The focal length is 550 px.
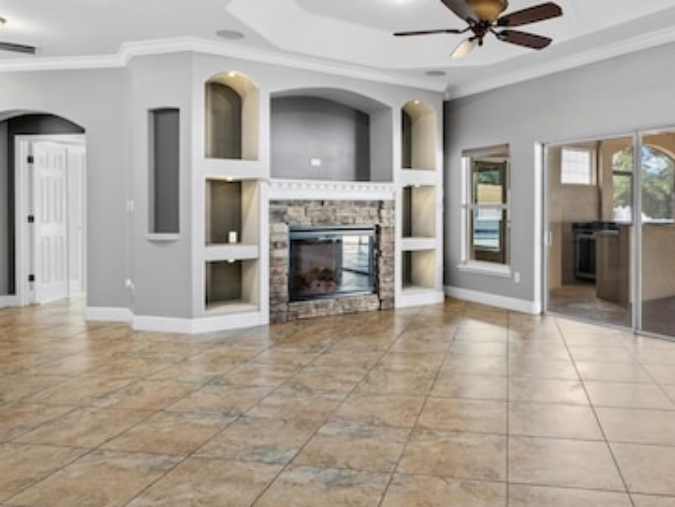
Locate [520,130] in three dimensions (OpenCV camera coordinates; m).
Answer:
(2.21, -1.48, 6.25)

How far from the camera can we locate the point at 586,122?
540cm

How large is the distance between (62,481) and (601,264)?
6185 millimetres

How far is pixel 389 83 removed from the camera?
6.69 metres

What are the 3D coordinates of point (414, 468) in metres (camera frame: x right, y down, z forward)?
(0.38, 1.02, 2.68)

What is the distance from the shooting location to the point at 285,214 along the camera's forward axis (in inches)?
246

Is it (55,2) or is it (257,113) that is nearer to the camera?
(55,2)

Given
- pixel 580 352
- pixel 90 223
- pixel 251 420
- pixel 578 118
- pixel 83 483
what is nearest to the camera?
pixel 83 483

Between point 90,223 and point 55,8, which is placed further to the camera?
point 90,223

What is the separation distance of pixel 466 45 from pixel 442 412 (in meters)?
2.78

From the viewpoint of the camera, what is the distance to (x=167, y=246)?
19.4ft

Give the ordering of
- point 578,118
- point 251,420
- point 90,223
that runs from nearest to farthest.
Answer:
point 251,420, point 578,118, point 90,223

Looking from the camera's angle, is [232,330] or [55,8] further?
[232,330]

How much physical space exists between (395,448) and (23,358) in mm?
3650

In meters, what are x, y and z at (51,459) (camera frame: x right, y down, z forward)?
(-1.38, 1.00, 3.07)

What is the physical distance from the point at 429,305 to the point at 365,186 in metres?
1.74

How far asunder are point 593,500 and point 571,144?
4.68m

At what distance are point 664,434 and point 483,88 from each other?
497 cm

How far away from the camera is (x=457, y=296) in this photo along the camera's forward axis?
291 inches

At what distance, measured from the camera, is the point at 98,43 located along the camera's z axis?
594 cm

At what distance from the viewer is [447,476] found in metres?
2.58

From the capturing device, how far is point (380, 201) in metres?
6.76

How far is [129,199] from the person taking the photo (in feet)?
21.2
